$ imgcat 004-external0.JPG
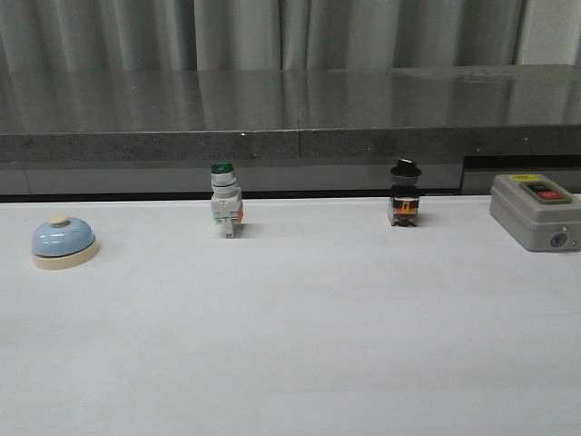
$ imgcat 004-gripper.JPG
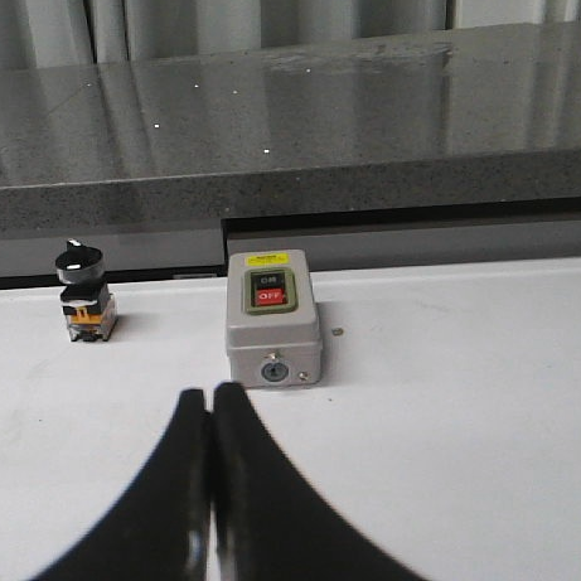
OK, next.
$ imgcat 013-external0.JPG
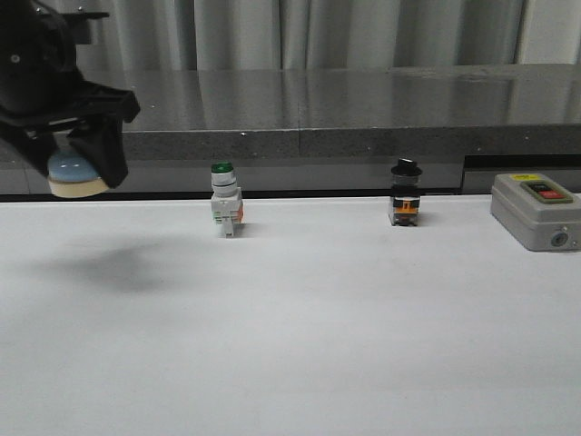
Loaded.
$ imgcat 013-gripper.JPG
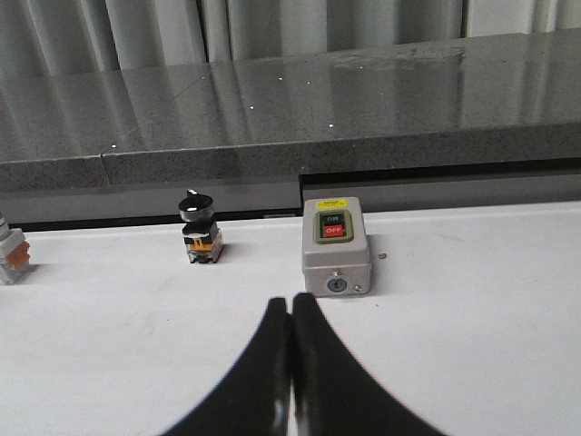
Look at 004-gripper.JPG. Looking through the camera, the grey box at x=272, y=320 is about 37.4 centimetres away.
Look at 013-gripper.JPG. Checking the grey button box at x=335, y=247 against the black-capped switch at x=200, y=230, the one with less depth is the grey button box.
